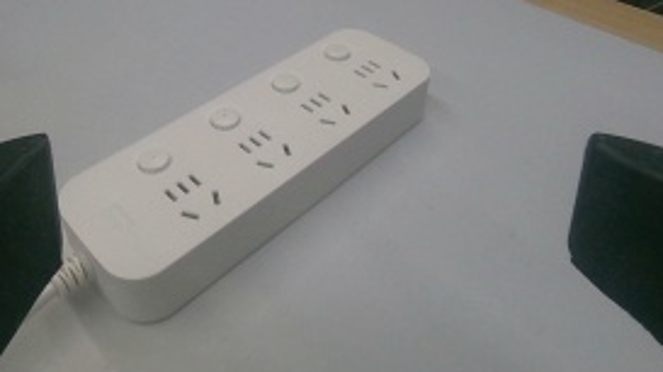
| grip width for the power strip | 7.3cm. |
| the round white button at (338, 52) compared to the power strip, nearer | The power strip. |
